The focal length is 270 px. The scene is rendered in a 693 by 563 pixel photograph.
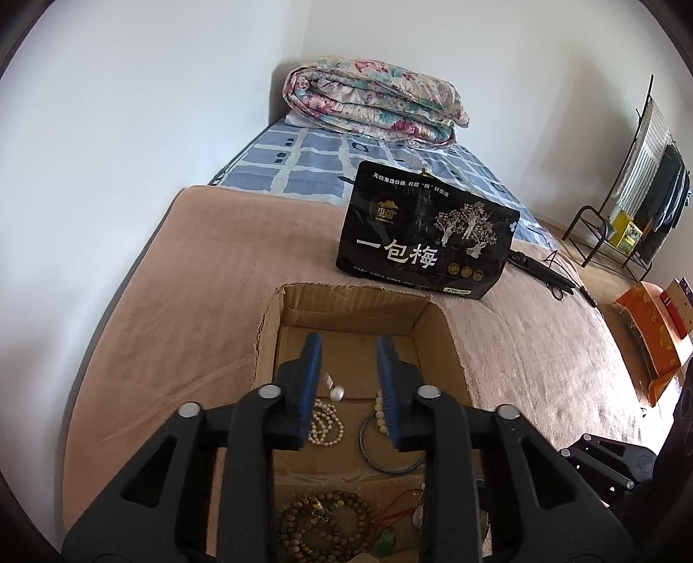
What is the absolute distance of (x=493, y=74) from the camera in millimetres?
1054

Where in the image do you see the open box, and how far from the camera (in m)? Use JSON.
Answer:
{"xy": [269, 329], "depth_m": 0.225}

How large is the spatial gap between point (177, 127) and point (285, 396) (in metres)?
0.453

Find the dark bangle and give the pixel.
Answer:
(390,451)

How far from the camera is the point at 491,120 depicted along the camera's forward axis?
4.157 feet

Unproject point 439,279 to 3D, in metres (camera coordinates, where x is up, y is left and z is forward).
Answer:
(-0.009, -0.126, 0.353)

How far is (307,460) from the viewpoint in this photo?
0.184 meters

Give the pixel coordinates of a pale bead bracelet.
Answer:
(380, 412)

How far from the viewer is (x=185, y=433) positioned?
5.6cm

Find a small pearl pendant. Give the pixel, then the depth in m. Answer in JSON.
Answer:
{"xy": [336, 392], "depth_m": 0.236}

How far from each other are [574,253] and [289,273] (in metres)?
2.111

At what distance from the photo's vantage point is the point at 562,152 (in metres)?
1.316

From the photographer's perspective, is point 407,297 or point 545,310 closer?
point 407,297

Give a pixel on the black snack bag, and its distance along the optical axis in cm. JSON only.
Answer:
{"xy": [427, 243], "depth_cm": 33.4}

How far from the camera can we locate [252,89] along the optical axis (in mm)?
605

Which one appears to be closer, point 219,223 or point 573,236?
point 219,223

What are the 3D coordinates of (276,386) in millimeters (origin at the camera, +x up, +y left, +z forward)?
(-38, 24, 82)

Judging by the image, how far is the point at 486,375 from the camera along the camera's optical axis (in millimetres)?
282

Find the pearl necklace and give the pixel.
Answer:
[327, 427]

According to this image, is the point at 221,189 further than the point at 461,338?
Yes

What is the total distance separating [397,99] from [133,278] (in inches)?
39.33

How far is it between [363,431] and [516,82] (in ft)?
6.074

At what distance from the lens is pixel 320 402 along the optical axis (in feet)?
0.736
